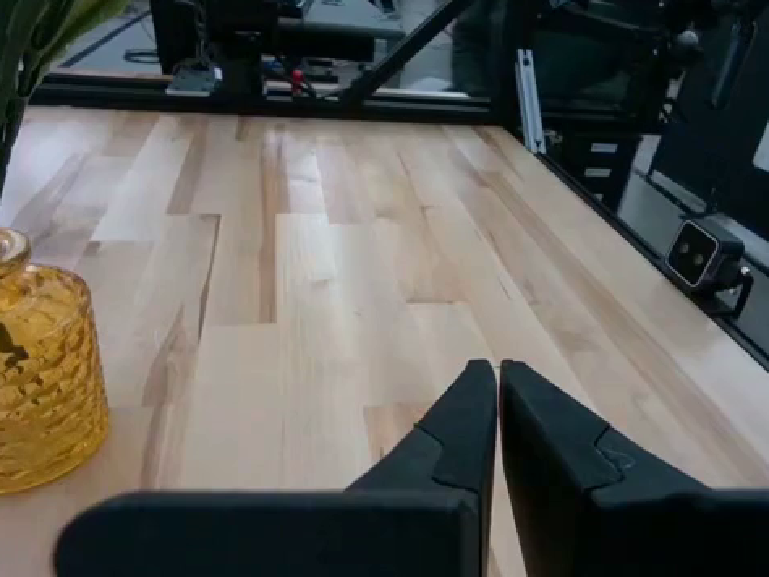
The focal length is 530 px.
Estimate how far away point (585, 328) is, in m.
0.375
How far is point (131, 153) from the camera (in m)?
0.522
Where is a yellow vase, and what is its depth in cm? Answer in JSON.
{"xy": [18, 420], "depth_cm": 19.9}
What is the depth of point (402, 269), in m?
0.407
